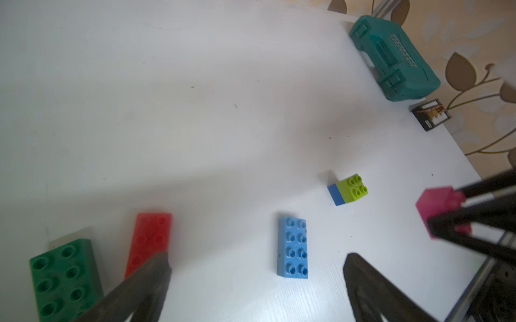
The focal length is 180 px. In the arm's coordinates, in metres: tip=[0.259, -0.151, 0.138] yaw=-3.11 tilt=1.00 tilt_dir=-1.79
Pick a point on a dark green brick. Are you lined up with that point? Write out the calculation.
Dark green brick: at (64, 279)
Spot straight below the gripper: (217, 261)
Error right in the picture ≈ -0.122 m
Error up in the picture ≈ -0.011 m
Picture right, in the arm's axes = (cos(yaw), sin(yaw)) = (cos(-3.11), sin(-3.11)) = (-1.000, -0.032)
Picture up, in the arm's axes = (-sin(yaw), cos(yaw)) = (0.032, -1.000)
Move = error right × picture right + error up × picture up = -0.122 × (-1.000, -0.032) + (-0.011) × (0.032, -1.000) = (0.122, 0.015) m
New position = tip + move = (0.259, -0.151) + (0.122, 0.015) = (0.381, -0.136) m
Length of the move = √(0.122² + 0.015²) = 0.123 m
Lined up (within 0.02 m)? 0.123 ≥ 0.02, so no
